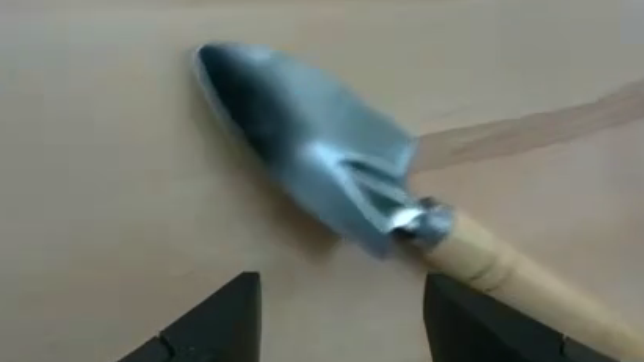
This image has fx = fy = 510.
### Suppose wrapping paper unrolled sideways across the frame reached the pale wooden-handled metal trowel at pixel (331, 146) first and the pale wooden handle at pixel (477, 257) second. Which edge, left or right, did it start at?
left

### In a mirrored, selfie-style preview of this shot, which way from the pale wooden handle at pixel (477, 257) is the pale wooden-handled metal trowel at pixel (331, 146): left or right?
right

